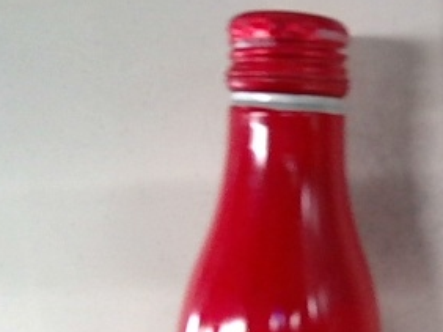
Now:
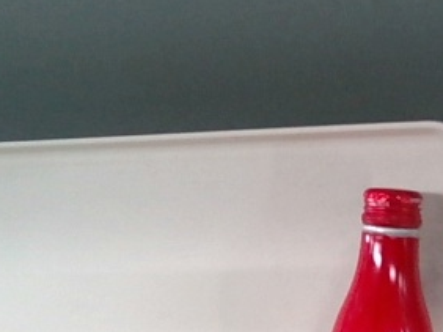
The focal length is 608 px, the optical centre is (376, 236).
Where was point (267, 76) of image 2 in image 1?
out of view
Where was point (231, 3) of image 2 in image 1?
out of view
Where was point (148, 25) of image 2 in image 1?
out of view
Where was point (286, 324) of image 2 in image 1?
[154, 292]
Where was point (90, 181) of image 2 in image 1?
out of view
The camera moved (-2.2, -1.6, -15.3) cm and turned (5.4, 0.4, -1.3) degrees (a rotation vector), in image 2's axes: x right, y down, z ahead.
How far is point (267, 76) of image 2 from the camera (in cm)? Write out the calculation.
Match in image 1: out of view, so can't triangulate
Depth by eye ≈ 34.1 cm
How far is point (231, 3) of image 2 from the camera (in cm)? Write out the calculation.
Match in image 1: out of view, so can't triangulate
Depth by eye ≈ 34.5 cm
